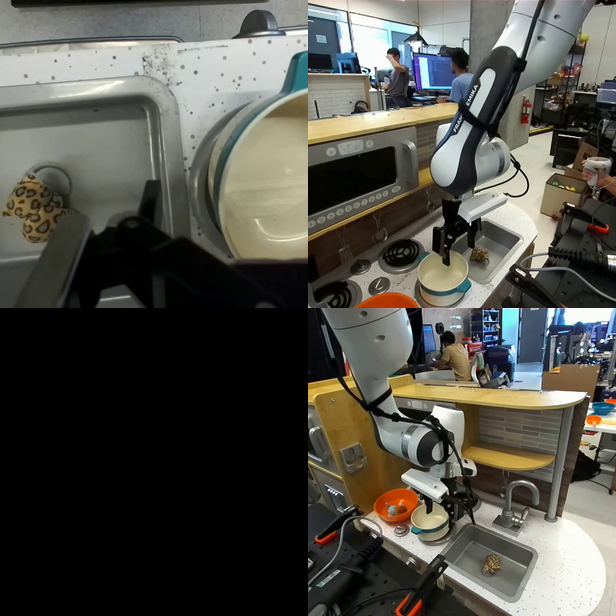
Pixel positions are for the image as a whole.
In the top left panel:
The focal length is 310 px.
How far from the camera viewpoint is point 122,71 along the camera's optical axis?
23.8 cm

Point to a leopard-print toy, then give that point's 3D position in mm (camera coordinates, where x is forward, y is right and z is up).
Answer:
(34, 205), at (295, -104, -46)

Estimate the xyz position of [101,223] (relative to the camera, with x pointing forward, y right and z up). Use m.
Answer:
(0.340, -0.054, -0.073)

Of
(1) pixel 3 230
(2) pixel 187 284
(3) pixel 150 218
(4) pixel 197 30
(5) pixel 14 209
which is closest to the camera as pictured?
(2) pixel 187 284

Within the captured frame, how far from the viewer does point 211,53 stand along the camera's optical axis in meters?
0.233

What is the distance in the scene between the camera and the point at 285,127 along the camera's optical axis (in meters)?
0.201

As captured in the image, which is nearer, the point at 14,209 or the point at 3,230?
the point at 14,209

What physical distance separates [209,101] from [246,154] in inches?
2.20

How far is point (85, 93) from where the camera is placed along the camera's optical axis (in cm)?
24.1

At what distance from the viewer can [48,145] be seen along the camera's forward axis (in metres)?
0.325

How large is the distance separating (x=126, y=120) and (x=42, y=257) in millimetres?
228

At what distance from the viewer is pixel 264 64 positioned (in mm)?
232

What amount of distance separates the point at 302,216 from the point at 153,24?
2.267 ft

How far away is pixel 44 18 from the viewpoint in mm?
786

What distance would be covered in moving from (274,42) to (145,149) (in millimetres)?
159

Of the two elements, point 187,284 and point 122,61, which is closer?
point 187,284

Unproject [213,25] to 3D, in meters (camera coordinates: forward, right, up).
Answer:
(0.777, 0.149, 0.325)

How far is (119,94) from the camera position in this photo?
0.240m
